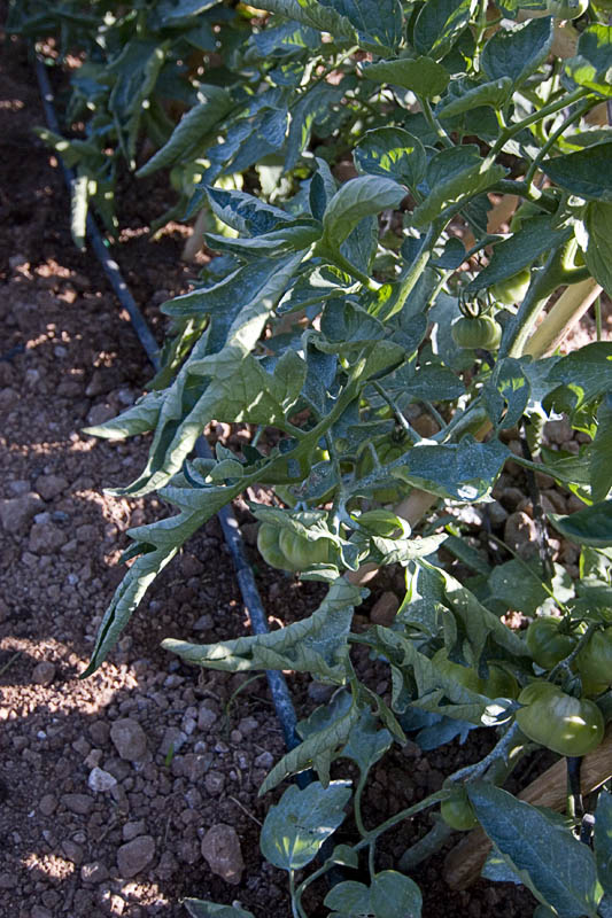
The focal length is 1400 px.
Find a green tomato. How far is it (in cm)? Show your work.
Pixel: (559, 720)
Opposite edges: (518, 699), (601, 740)
Size in pixels = sqrt((601 - 518)^2 + (740 - 699)^2) = 93 px
Actual size ≈ 6.9 cm
Distance from the camera = focal length * actual size / size in pixels = 1400 * 6.9 / 93 = 103.9 cm
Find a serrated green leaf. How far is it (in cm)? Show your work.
Pixel: (287, 642)
Opposite edges: (165, 648), (349, 628)
Size in pixels = sqrt((349 - 165)^2 + (648 - 628)^2) = 185 px
Actual size ≈ 12.7 cm
Distance from the camera = focal length * actual size / size in pixels = 1400 * 12.7 / 185 = 96.1 cm
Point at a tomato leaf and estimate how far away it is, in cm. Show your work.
Pixel: (302, 823)
Opposite edges: (266, 860), (342, 782)
Size in pixels = sqrt((342 - 266)^2 + (860 - 782)^2) = 109 px
Actual size ≈ 8.7 cm
Distance from the camera = focal length * actual size / size in pixels = 1400 * 8.7 / 109 = 111.7 cm
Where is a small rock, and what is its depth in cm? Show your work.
Pixel: (223, 853)
Opposite edges: (214, 825), (234, 885)
Size in pixels = sqrt((234 - 214)^2 + (885 - 825)^2) = 63 px
Actual size ≈ 5.6 cm
Distance from the camera = focal length * actual size / size in pixels = 1400 * 5.6 / 63 = 124.4 cm
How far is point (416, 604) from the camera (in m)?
1.024
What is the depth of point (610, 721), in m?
1.078
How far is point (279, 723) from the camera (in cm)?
134.1
